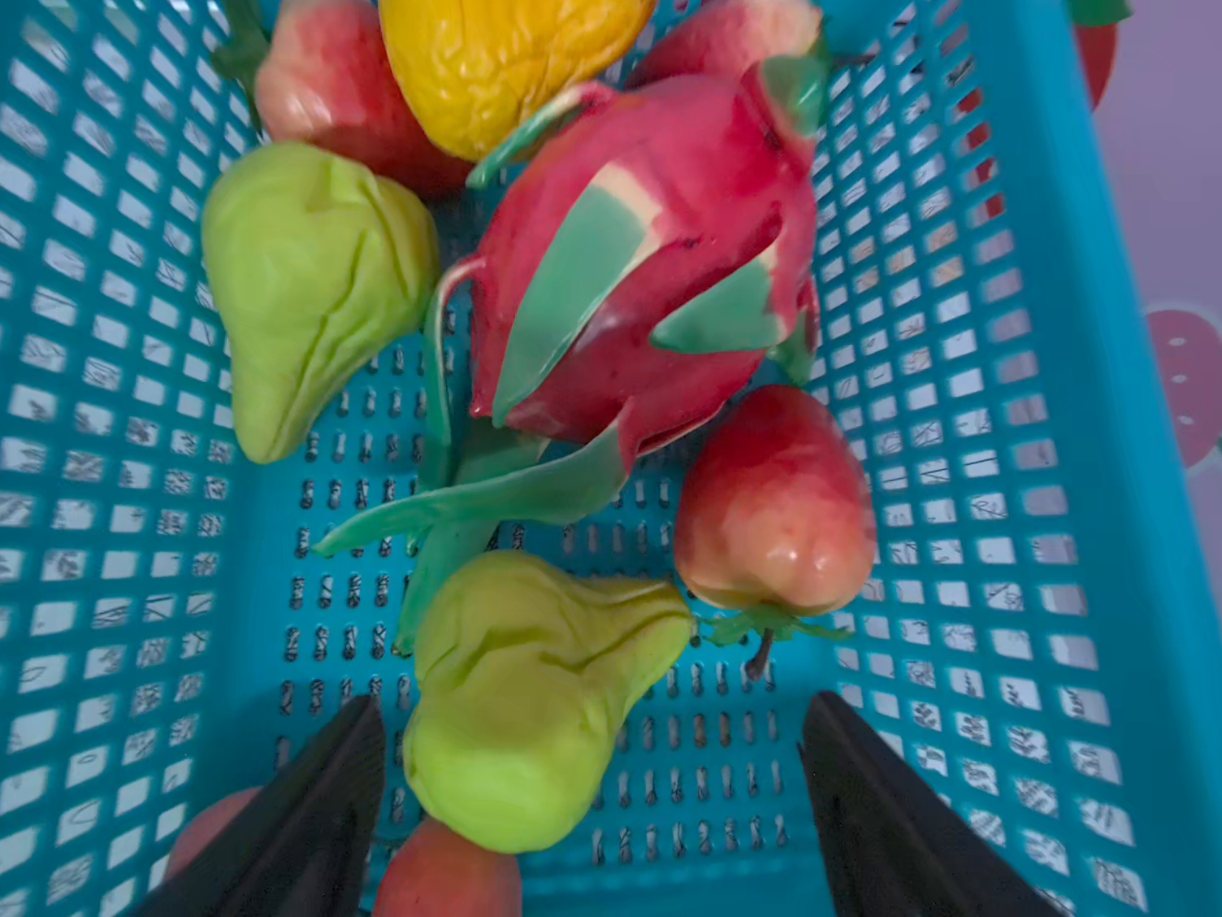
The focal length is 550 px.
Would shifting the dragon fruit near (x=639, y=264) a little to the left in the picture bring it closer to the red fruit near (x=449, y=878) there?
yes
If the aim is to nudge the dragon fruit near (x=639, y=264) so it ends up nearer the red fruit near (x=449, y=878), should the gripper contact the dragon fruit near (x=639, y=264) on its left or right side from the camera's perspective?
right
